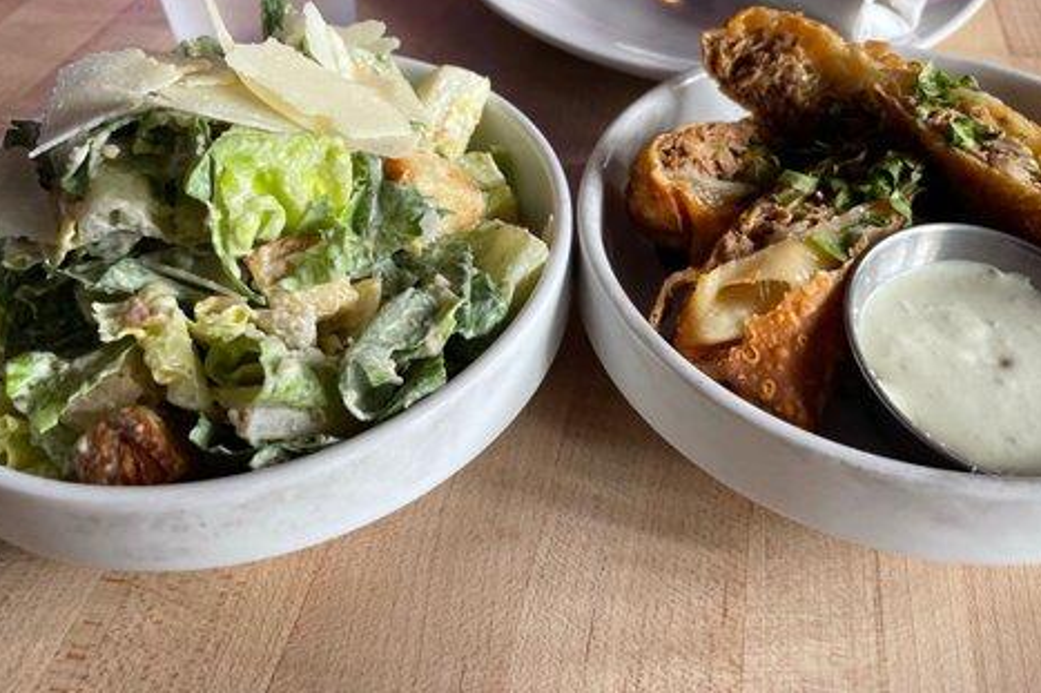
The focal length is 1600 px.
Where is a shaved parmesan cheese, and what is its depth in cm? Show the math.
Pixel: (322, 99)
Edge pixels: (228, 52), (413, 145)
Size in the image = √((413 − 228)² + (145 − 52)²) = 207 px
True size ≈ 5.2 cm
Depth = focal length × true size ÷ size in the image = 1600 × 5.2 ÷ 207 = 40.2 cm
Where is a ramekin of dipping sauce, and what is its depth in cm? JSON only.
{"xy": [993, 350], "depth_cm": 40.6}
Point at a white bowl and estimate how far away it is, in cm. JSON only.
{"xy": [814, 457], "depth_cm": 36.2}
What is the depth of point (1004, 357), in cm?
40.4
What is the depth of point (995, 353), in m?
0.405
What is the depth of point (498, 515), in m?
0.398
